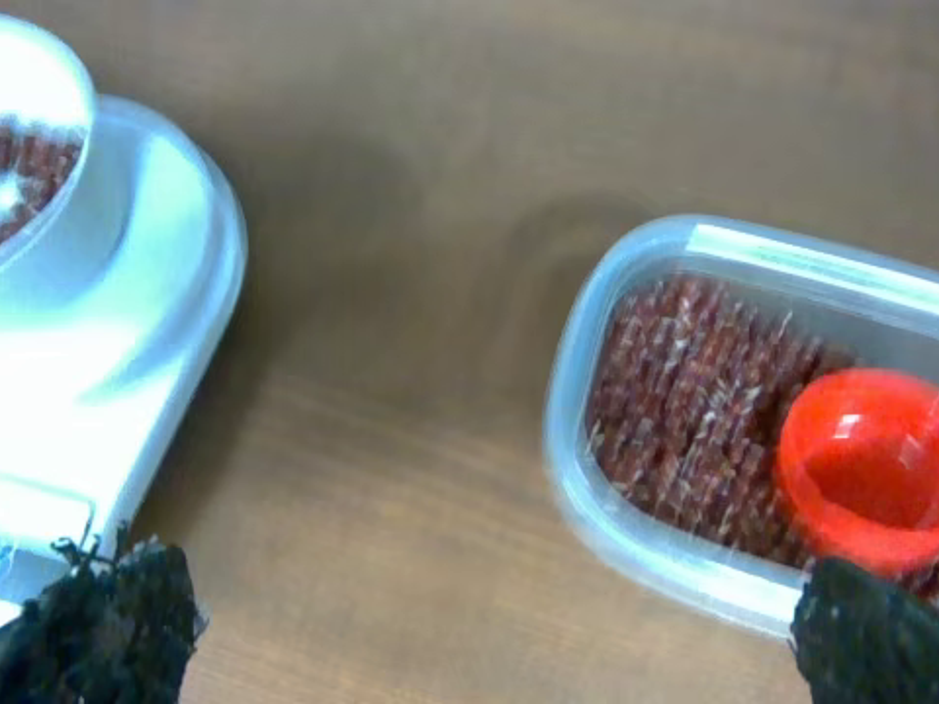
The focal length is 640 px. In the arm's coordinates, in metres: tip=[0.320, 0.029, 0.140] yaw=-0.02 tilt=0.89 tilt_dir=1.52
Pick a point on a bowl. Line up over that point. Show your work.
Bowl: at (930, 325)
Going straight down, the gripper lands at: (489, 630)
Offset right in the picture ≈ 0.150 m
Offset up in the picture ≈ 0.095 m
Picture right, in the arm's axes = (cos(yaw), sin(yaw)) = (cos(-0.02), sin(-0.02)) = (1.000, -0.020)
Picture up, in the arm's axes = (-sin(yaw), cos(yaw)) = (0.020, 1.000)
Move = offset right · picture right + offset up · picture up = 0.150 · (1.000, -0.020) + 0.095 · (0.020, 1.000) = (0.152, 0.092) m
New position = tip + move = (0.320, 0.029) + (0.152, 0.092) = (0.472, 0.121) m
Distance to move = √(0.152² + 0.092²) = 0.178 m
Lined up already (within 0.02 m)? 0.178 ≥ 0.02, so no
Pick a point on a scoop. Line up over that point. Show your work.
Scoop: at (887, 460)
Going straight down, the gripper lands at: (489, 630)
Offset right in the picture ≈ 0.132 m
Offset up in the picture ≈ 0.051 m
Picture right, in the arm's axes = (cos(yaw), sin(yaw)) = (cos(-0.02), sin(-0.02)) = (1.000, -0.020)
Picture up, in the arm's axes = (-sin(yaw), cos(yaw)) = (0.020, 1.000)
Move = offset right · picture right + offset up · picture up = 0.132 · (1.000, -0.020) + 0.051 · (0.020, 1.000) = (0.133, 0.048) m
New position = tip + move = (0.320, 0.029) + (0.133, 0.048) = (0.453, 0.077) m
Distance to move = √(0.133² + 0.048²) = 0.141 m
Lined up already (within 0.02 m)? 0.141 ≥ 0.02, so no
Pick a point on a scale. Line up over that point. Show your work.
Scale: at (22, 470)
Going straight down, the gripper lands at: (489, 630)
Offset right in the picture ≈ -0.169 m
Offset up in the picture ≈ 0.050 m
Picture right, in the arm's axes = (cos(yaw), sin(yaw)) = (cos(-0.02), sin(-0.02)) = (1.000, -0.020)
Picture up, in the arm's axes = (-sin(yaw), cos(yaw)) = (0.020, 1.000)
Move = offset right · picture right + offset up · picture up = -0.169 · (1.000, -0.020) + 0.050 · (0.020, 1.000) = (-0.168, 0.053) m
New position = tip + move = (0.320, 0.029) + (-0.168, 0.053) = (0.152, 0.082) m
Distance to move = √((-0.168)² + 0.053²) = 0.176 m
Lined up already (within 0.02 m)? 0.176 ≥ 0.02, so no
